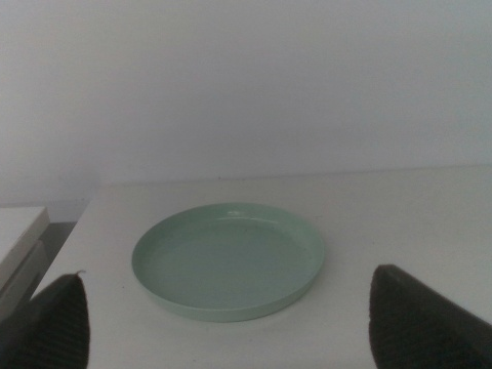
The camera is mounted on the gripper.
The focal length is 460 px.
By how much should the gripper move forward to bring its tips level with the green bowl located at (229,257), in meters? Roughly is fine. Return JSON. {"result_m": 0.30}
